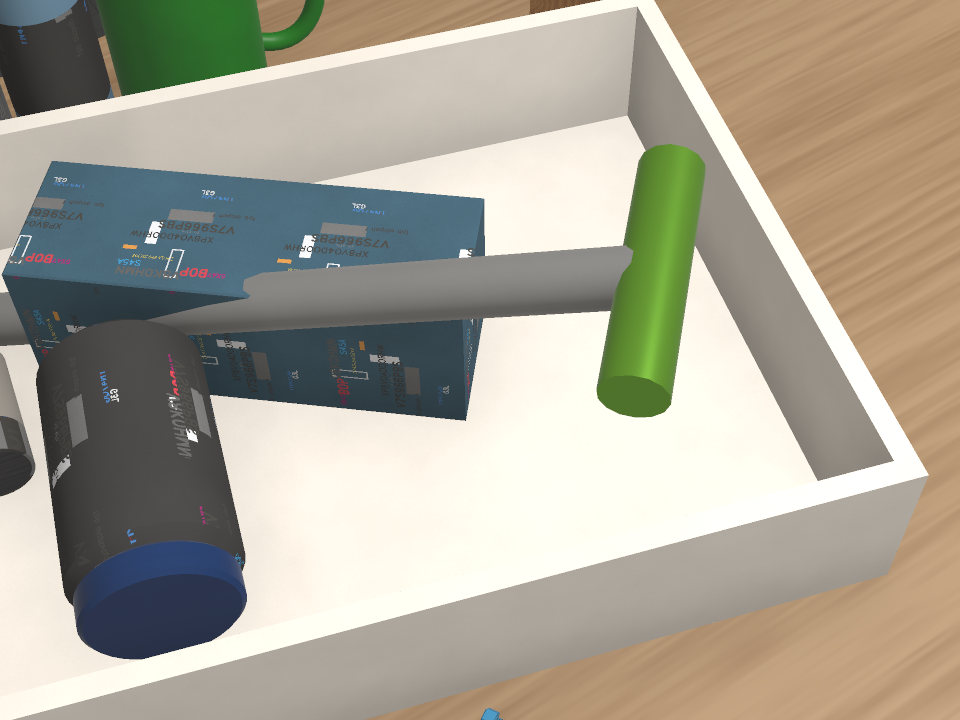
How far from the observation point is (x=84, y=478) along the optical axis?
0.559 m

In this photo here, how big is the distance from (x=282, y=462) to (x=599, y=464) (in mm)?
139

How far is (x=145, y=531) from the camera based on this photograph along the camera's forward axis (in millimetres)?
541

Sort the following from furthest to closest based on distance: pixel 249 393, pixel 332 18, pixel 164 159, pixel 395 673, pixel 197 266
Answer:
pixel 332 18
pixel 164 159
pixel 249 393
pixel 197 266
pixel 395 673

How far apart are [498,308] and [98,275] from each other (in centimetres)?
17.4

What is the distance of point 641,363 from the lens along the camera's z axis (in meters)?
0.511

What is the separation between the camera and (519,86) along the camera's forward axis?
73.6cm

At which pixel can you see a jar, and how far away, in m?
[139,490], 0.550 m

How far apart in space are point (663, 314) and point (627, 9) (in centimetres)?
24.9

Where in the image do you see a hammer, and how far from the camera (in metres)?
[506,289], 0.559 metres

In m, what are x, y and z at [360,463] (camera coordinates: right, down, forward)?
(-0.052, 0.045, 0.640)

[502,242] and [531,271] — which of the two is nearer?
[531,271]

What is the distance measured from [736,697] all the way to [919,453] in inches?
5.83

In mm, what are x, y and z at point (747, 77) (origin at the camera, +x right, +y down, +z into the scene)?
(146, -154, 796)

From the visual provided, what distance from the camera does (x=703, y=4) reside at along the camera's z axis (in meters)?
0.835

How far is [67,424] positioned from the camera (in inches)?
22.74

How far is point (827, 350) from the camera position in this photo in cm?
58.9

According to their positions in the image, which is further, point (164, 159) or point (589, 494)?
point (164, 159)

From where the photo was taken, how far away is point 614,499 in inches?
24.70
